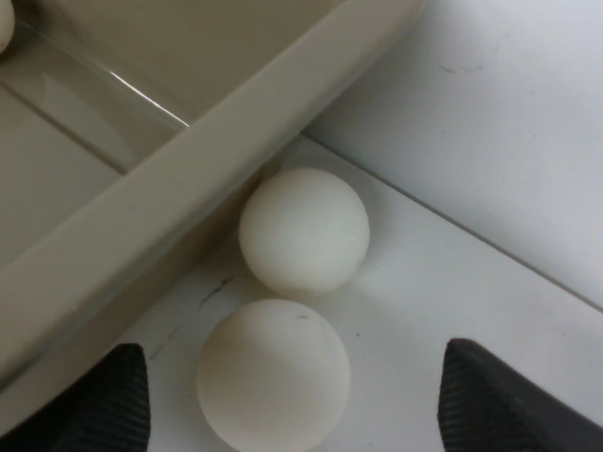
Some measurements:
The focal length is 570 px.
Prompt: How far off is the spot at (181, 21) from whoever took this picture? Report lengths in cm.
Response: 19.4 centimeters

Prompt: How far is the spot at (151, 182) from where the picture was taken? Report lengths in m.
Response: 0.093 meters

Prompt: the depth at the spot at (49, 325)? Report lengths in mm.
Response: 79 millimeters

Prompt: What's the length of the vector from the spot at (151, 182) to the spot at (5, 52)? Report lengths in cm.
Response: 18.1 centimeters

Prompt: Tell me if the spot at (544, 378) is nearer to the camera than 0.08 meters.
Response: nope

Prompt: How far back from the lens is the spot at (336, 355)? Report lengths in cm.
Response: 17.4 centimeters

